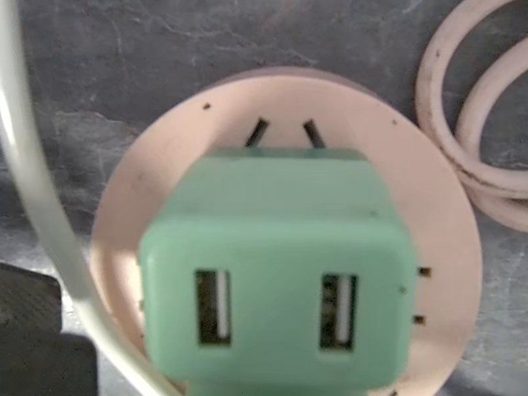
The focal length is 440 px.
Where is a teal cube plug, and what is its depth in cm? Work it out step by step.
Pixel: (295, 286)
Edges: (139, 259), (416, 273)
Apparent span = √((416 - 139)² + (273 - 259)²) = 277 px
Actual span ≈ 4.0 cm
Distance = focal length · actual span / apparent span = 440 · 4.0 / 277 = 6.4 cm
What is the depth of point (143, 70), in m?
0.137
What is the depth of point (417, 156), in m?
0.102
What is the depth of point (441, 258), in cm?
10.8
